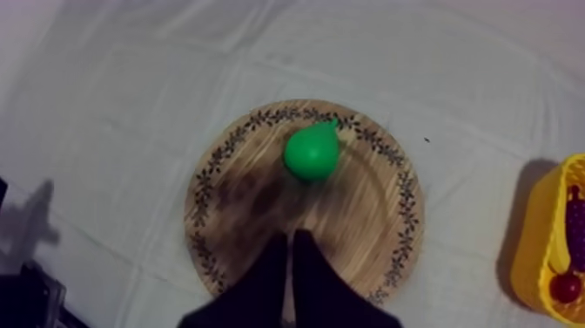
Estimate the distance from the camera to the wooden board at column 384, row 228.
It's about 16.4 inches away.
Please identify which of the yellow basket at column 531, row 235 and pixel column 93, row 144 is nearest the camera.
Pretty sure it's the yellow basket at column 531, row 235.
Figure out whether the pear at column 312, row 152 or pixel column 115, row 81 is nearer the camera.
It's the pear at column 312, row 152.
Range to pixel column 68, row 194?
Roughly 17.4 inches.
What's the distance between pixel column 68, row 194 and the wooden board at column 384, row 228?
Roughly 18.7 inches.
